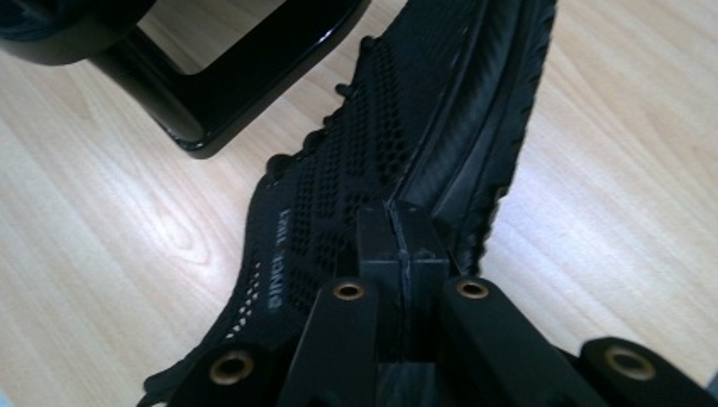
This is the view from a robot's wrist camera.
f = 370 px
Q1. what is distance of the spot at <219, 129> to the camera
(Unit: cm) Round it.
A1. 21 cm

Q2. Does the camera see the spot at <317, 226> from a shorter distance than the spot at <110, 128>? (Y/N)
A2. Y

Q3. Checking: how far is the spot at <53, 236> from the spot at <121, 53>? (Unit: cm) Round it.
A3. 13 cm

